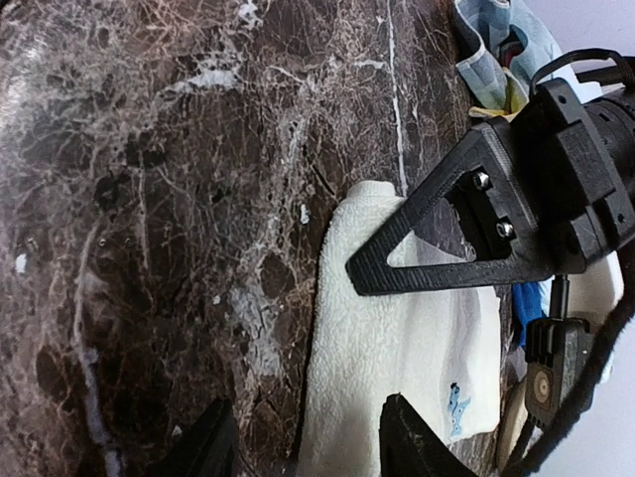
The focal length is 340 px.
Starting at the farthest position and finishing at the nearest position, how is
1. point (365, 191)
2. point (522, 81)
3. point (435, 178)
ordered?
point (522, 81) → point (365, 191) → point (435, 178)

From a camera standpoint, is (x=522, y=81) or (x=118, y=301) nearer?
(x=118, y=301)

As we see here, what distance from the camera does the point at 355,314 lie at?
0.138 meters

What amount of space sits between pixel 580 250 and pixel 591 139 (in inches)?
1.55

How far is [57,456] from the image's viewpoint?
67mm

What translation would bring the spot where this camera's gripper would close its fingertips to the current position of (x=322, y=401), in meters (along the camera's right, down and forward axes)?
(0.006, 0.014, 0.034)

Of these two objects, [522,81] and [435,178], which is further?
[522,81]

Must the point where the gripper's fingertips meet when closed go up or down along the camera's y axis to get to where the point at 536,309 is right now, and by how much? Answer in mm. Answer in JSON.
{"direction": "down", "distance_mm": 35}

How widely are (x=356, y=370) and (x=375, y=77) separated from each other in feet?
0.534

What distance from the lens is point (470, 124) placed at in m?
0.299

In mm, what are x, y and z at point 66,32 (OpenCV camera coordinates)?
(-77, -66, 75)

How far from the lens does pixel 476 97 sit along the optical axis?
32.6cm

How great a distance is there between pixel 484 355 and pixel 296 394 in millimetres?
178

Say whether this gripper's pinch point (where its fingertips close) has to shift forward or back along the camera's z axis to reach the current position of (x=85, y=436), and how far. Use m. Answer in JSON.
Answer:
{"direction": "back", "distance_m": 0.019}

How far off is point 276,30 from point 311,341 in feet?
0.456

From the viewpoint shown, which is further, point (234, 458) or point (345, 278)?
point (345, 278)

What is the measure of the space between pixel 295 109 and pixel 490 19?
1.093 feet

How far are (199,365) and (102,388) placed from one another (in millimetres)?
34

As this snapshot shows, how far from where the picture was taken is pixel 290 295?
0.132 meters

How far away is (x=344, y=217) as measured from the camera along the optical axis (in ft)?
0.465

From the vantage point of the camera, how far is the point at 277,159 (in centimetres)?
13.2

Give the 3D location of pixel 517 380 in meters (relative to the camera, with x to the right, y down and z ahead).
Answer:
(0.302, 0.203, 0.398)

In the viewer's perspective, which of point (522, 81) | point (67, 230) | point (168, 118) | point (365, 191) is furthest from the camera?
point (522, 81)

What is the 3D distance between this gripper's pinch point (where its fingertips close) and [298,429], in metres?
0.047

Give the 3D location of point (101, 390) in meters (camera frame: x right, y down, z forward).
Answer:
(-0.061, 0.044, 0.080)

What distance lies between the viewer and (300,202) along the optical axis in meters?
0.139

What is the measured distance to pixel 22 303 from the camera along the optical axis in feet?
0.223
